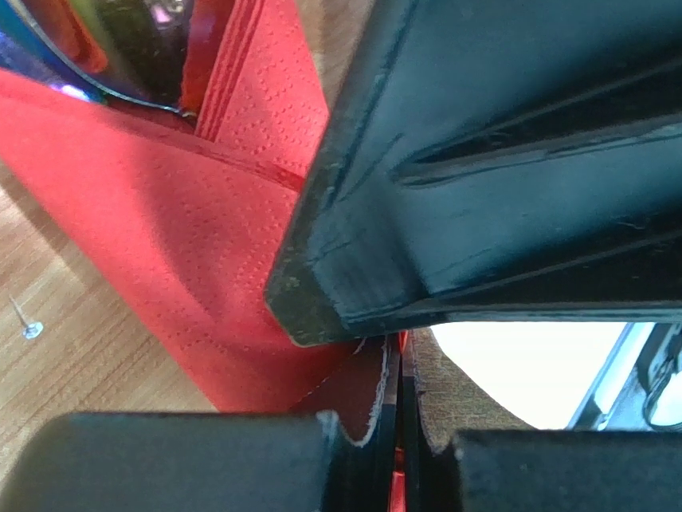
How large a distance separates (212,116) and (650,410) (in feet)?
1.28

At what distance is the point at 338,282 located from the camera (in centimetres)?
7.8

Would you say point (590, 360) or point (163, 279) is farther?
point (590, 360)

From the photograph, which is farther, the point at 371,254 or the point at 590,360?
the point at 590,360

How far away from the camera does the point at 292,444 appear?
3.3 centimetres

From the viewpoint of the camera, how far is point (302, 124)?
110mm

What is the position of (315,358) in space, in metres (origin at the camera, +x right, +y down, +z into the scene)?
(-0.005, 0.023, 0.118)

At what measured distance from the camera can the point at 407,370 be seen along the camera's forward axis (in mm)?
97

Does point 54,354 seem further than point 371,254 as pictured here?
Yes

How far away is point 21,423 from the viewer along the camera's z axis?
0.10 meters

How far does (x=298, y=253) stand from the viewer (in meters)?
0.07

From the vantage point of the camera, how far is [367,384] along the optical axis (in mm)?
90

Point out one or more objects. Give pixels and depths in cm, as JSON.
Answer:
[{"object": "napkin", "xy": [161, 228], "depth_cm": 9.4}, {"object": "utensils", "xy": [41, 25], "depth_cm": 8.2}]

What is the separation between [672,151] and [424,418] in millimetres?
47

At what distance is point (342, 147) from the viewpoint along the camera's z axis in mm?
63

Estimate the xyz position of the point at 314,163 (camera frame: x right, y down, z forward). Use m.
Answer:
(-0.003, -0.012, 0.066)

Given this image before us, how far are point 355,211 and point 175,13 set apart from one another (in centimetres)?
5.4

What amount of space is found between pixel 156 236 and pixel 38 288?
0.069 ft
